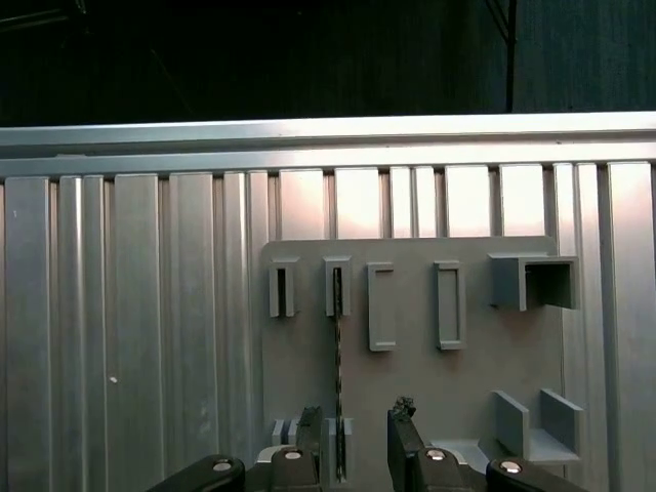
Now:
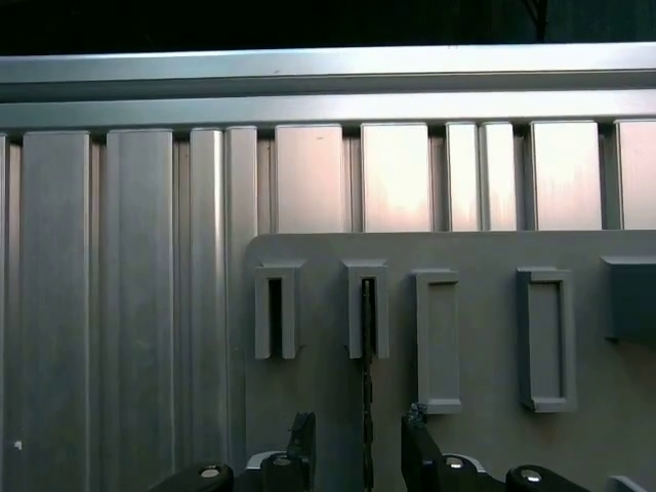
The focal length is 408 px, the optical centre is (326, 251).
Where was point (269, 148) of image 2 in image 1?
[274, 183]
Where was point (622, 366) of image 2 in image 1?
[500, 322]
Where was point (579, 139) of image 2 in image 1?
[476, 177]
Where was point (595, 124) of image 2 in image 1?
[486, 168]
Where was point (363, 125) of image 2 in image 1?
[336, 169]
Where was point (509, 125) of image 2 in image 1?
[431, 168]
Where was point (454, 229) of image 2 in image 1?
[395, 236]
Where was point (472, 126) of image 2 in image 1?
[407, 169]
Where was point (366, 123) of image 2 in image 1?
[338, 168]
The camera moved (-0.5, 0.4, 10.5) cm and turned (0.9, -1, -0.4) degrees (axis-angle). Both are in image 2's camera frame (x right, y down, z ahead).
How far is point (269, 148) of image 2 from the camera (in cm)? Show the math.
In image 1: (274, 183)
Lens distortion: small
Corrected for the turn = (274, 183) rotated by (-0.9, 1, 0.4) degrees = (282, 189)
Shift in y = 189 - 148 = 41 px
Pixels from centre = 189 - 251 = -62 px
Depth = (focal length * move down - pixels from centre * move ahead) / shift = (408 * 0.4 - (-62) * 10.5) / 41 = (163.2 - (-651)) / 41 = 814.2 / 41 = 19.9 cm
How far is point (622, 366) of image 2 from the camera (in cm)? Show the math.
In image 1: (500, 322)
Lens distortion: small
Corrected for the turn = (500, 322) rotated by (-0.9, 1, 0.4) degrees = (508, 330)
Shift in x = 508 - 622 = -114 px
Pixels from centre = 508 - 326 = 182 px
Depth = (focal length * move right - pixels from centre * move ahead) / shift = (408 * (-0.5) - 182 * 10.5) / (-114) = (-204 - 1911) / (-114) = -2115 / (-114) = 18.6 cm
